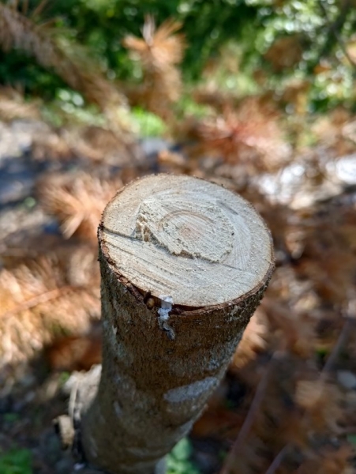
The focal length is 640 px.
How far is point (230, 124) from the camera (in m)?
0.42
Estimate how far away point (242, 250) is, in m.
0.29
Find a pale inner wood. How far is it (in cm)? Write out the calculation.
Position in the image: (186, 239)
Endpoints: (104, 214), (270, 265)
Span in the image = √((270 − 104)² + (265 − 214)²) = 174 px
Physical span ≈ 7.8 cm
Distance = focal length × physical span / span in the image = 640 × 7.8 / 174 = 28.7 cm
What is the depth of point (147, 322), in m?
0.28
